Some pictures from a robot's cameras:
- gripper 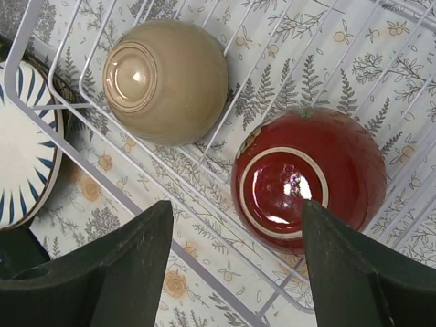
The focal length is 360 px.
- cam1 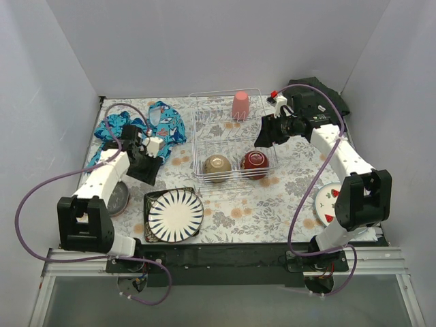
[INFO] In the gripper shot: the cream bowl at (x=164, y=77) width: 9.6 centimetres
